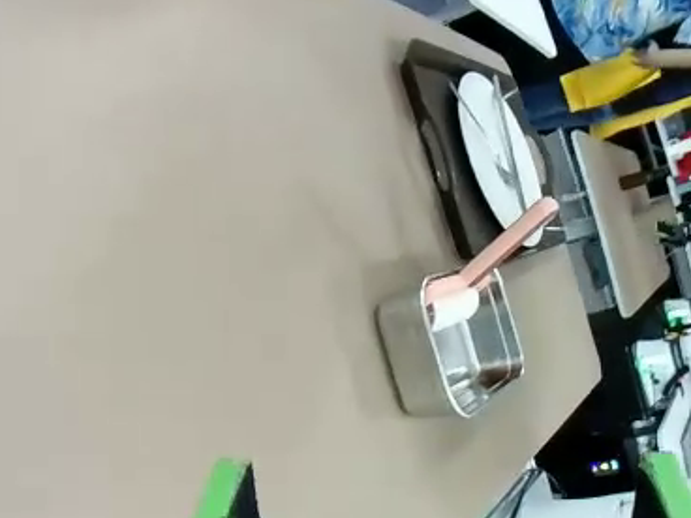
- From where the camera stands, is pixel x=496, y=244 or pixel x=156, y=254 closer?
= pixel x=156, y=254
- From where the camera stands, is pixel x=260, y=186 or pixel x=502, y=244 closer?
= pixel x=260, y=186
- From where the camera stands, is pixel x=562, y=274 or pixel x=139, y=293 closer?
= pixel x=139, y=293
